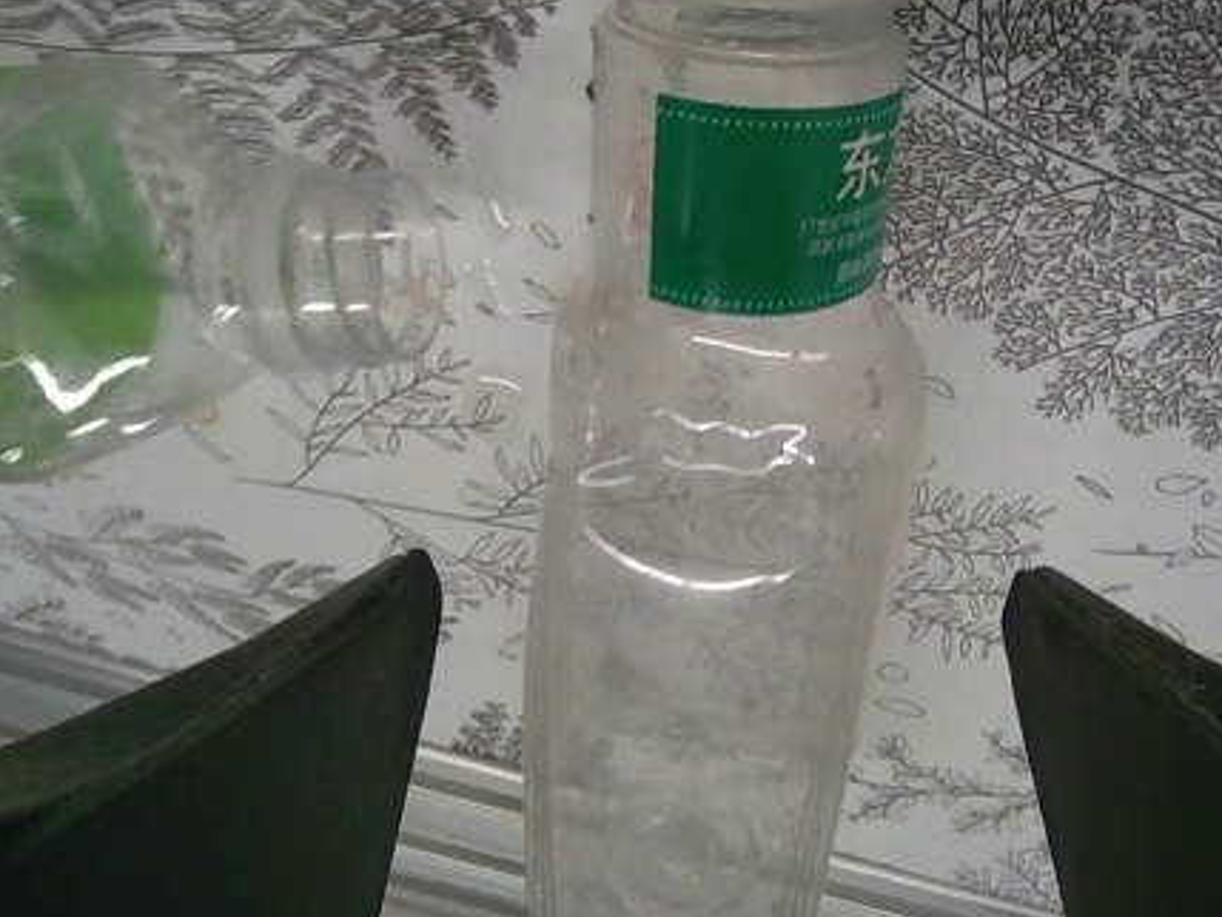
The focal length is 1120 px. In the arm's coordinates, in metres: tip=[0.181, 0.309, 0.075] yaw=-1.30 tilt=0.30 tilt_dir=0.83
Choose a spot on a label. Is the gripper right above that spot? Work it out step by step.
Label: at (767, 197)
Spot straight below the gripper: (781, 342)
Gap right in the image ≈ 0.003 m
Gap up in the image ≈ 0.047 m
Image right, in the arm's axes = (cos(yaw), sin(yaw)) = (cos(-1.30), sin(-1.30)) = (0.267, -0.964)
Image up, in the arm's axes = (-sin(yaw), cos(yaw)) = (0.964, 0.267)
Move = gap right · image right + gap up · image up = 0.003 · (0.267, -0.964) + 0.047 · (0.964, 0.267) = (0.046, 0.010) m
Goal = tip + move = (0.181, 0.309) + (0.046, 0.010) = (0.227, 0.319) m
Distance to move = √(0.046² + 0.010²) = 0.047 m
Lined up (within 0.02 m)? 0.047 ≥ 0.02, so no
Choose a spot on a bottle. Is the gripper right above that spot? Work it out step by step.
Bottle: at (58, 263)
Spot straight below the gripper: (781, 342)
Gap right in the image ≈ -0.100 m
Gap up in the image ≈ 0.030 m
Image right, in the arm's axes = (cos(yaw), sin(yaw)) = (cos(-1.30), sin(-1.30)) = (0.267, -0.964)
Image up, in the arm's axes = (-sin(yaw), cos(yaw)) = (0.964, 0.267)
Move = gap right · image right + gap up · image up = -0.100 · (0.267, -0.964) + 0.030 · (0.964, 0.267) = (0.002, 0.104) m
Goal = tip + move = (0.181, 0.309) + (0.002, 0.104) = (0.183, 0.413) m
Distance to move = √(0.002² + 0.104²) = 0.104 m
Lined up (within 0.02 m)? 0.104 ≥ 0.02, so no
